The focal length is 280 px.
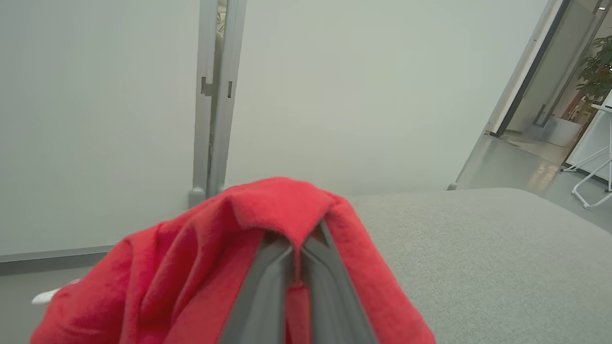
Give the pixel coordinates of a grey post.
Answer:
(230, 62)

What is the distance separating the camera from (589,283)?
1.514 feet

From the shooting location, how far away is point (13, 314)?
19.40 inches

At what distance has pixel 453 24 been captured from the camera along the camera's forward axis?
0.785 m

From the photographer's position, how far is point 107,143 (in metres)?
0.555

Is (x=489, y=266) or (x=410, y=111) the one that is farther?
(x=410, y=111)

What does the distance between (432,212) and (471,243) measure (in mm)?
96

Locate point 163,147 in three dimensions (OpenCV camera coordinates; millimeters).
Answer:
(-326, -55, 613)

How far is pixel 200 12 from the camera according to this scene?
1.731ft

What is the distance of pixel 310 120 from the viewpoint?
748 mm

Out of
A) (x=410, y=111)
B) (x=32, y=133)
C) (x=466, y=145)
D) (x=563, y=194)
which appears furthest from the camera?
(x=563, y=194)

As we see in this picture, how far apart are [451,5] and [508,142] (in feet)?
11.863

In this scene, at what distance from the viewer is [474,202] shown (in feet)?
2.249

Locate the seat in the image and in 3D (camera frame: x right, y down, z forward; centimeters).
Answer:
[491, 261], at (29.7, 14.4, 45.1)

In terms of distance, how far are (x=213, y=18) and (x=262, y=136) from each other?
280 millimetres

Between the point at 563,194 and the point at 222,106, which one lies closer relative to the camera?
the point at 222,106

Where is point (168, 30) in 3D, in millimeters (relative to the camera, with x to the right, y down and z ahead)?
(-262, -273, 517)

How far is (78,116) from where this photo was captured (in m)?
0.509

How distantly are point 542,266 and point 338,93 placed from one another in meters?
0.554
